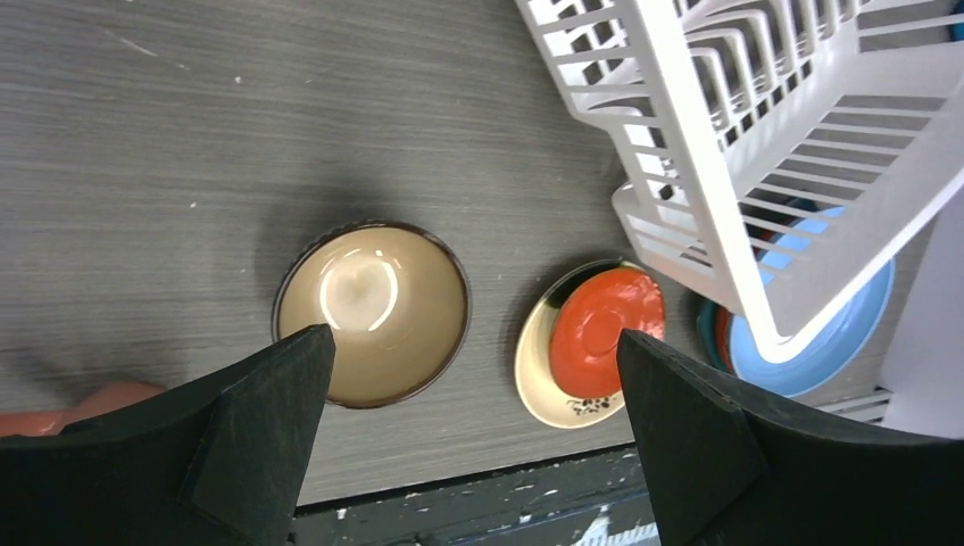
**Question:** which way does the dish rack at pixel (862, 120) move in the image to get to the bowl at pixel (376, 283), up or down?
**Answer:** Down.

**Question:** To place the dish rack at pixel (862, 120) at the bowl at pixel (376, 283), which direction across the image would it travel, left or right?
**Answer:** Left.

